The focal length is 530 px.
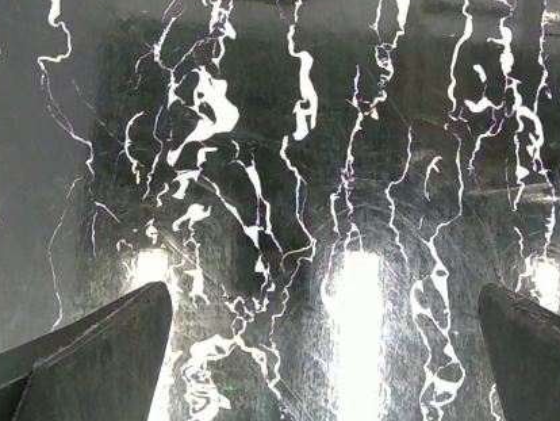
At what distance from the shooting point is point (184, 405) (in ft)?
0.99

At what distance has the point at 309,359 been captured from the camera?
307 millimetres

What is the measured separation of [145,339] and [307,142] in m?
0.20

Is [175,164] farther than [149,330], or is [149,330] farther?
[175,164]

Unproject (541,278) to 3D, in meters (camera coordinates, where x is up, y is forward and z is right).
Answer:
(-0.043, 0.316, 0.165)

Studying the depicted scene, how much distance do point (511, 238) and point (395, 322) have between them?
0.09 m

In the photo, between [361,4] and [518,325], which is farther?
[361,4]

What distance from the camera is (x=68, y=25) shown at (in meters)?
0.31

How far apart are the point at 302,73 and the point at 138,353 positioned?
0.22 metres

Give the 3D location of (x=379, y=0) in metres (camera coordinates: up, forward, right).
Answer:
(0.127, 0.320, 0.061)

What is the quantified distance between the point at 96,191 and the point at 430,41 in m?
0.22

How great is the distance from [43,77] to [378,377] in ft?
0.84

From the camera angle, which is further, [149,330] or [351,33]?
[351,33]

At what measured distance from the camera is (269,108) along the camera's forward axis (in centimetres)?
31.3

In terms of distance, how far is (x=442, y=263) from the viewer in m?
0.31

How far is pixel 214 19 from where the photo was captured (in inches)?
12.38

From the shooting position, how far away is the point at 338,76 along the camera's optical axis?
316 millimetres

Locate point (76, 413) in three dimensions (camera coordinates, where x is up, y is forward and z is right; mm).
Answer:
(-37, 99, -37)

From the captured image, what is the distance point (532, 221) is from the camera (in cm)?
31.7

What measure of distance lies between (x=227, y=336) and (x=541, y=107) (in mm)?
240

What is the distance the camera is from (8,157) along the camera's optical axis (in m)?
0.31
